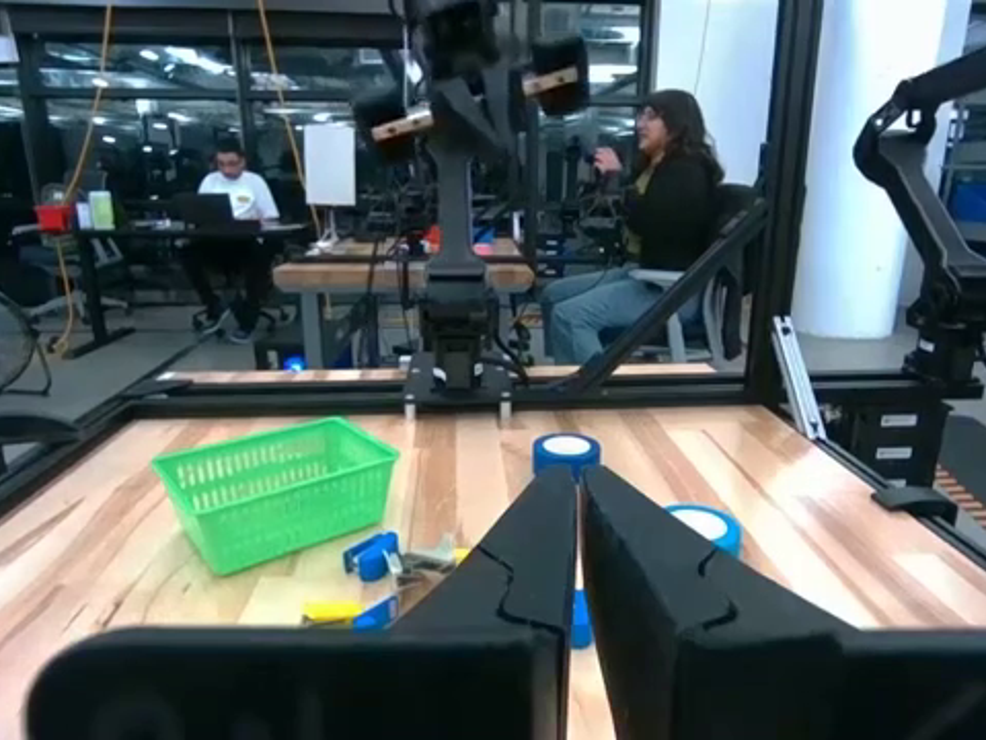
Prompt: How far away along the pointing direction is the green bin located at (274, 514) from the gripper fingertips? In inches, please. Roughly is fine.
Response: Still 11 inches.

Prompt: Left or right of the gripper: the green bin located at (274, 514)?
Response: Left, that's it.

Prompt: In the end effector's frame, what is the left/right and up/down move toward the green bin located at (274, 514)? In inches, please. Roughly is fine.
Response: You'd move 7 inches left and 7 inches down.

